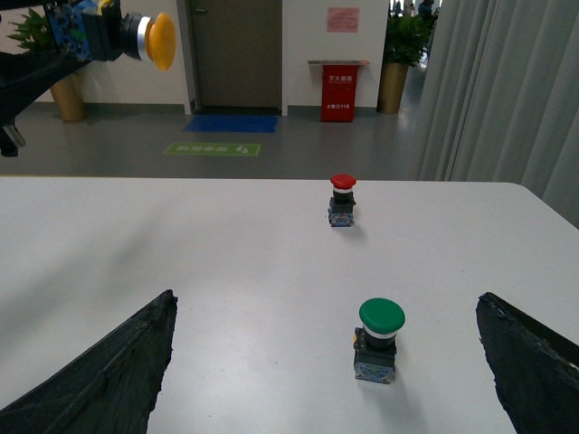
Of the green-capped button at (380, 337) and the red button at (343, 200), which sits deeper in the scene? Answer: red button
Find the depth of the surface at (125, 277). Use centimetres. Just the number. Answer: 45.7
